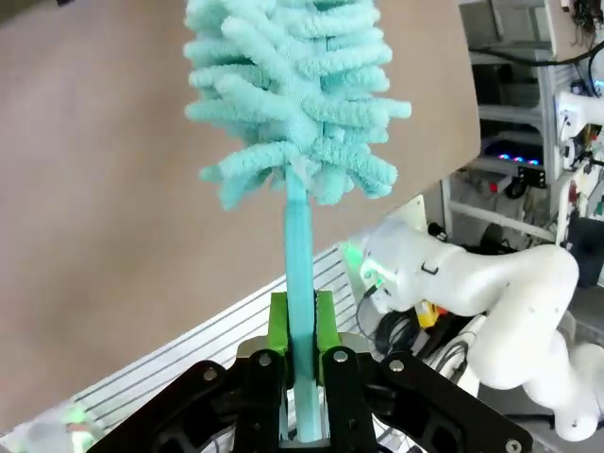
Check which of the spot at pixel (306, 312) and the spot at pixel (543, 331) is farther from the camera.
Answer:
Between the spot at pixel (306, 312) and the spot at pixel (543, 331), the one lying at greater depth is the spot at pixel (543, 331).
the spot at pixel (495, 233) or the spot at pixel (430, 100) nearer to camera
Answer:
In the depth comparison of the spot at pixel (495, 233) and the spot at pixel (430, 100), the closer one is the spot at pixel (430, 100).
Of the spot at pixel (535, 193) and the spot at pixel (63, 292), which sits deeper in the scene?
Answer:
Between the spot at pixel (63, 292) and the spot at pixel (535, 193), the one that lies farther from the camera is the spot at pixel (535, 193).
